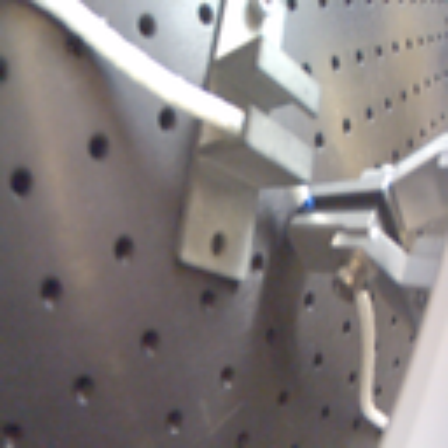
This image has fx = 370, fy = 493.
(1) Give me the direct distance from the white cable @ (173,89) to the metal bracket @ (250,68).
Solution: About 2.3 centimetres.
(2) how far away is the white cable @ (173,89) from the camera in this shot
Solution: About 10.6 centimetres.
